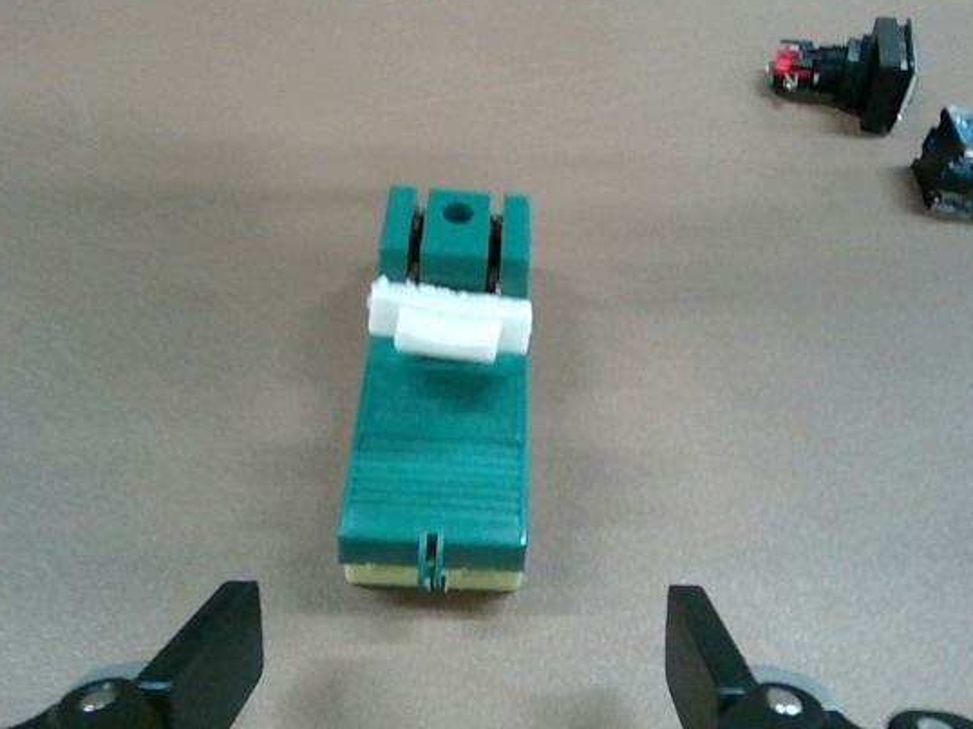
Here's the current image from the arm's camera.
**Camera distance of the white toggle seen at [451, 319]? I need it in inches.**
The camera is 6.8 in from the white toggle seen at [451, 319].

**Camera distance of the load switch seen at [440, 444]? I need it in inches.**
The camera is 6.8 in from the load switch seen at [440, 444].

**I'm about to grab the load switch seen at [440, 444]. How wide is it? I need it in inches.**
Maybe 1.7 in.

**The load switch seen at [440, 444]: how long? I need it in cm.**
11.0 cm.

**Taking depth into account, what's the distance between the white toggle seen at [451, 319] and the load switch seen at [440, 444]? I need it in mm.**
They're about 31 mm apart.

